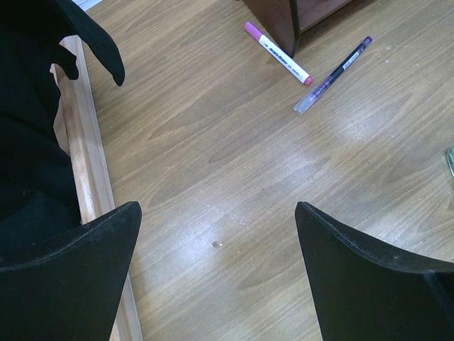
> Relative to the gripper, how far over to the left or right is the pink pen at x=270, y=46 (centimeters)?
About 6.3 cm to the right, I think.
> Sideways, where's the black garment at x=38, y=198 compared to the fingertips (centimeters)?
My estimate is 18.6 cm to the left.
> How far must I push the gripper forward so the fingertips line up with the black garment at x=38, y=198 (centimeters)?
About 7.8 cm.
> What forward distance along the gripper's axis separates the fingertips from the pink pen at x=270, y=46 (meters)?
0.288 m more.
